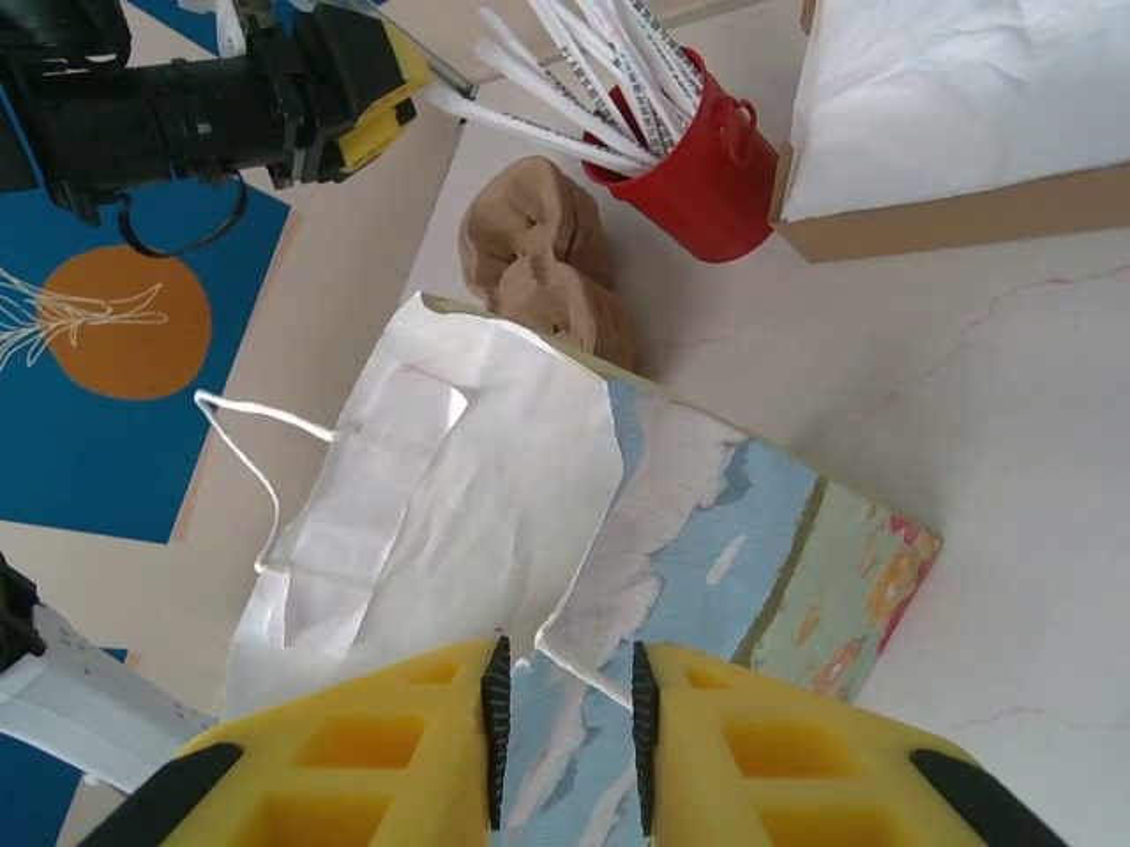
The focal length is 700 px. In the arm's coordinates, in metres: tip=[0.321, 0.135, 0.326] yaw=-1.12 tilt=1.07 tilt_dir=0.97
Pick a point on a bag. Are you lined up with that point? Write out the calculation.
Bag: at (449, 521)
Going straight down, the gripper lands at: (1035, 704)
Offset right in the image ≈ -0.188 m
Offset up in the image ≈ 0.079 m
Image right, in the arm's axes = (cos(yaw), sin(yaw)) = (cos(-1.12), sin(-1.12)) = (0.436, -0.900)
Image up, in the arm's axes = (-sin(yaw), cos(yaw)) = (0.900, 0.436)
Move = offset right × image right + offset up × image up = -0.188 × (0.436, -0.900) + 0.079 × (0.900, 0.436) = (-0.011, 0.204) m
Target = tip + move = (0.321, 0.135) + (-0.011, 0.204) = (0.310, 0.339) m
Length of the move = √((-0.011)² + 0.204²) = 0.204 m
Lined up (within 0.02 m)? 0.204 ≥ 0.02, so no
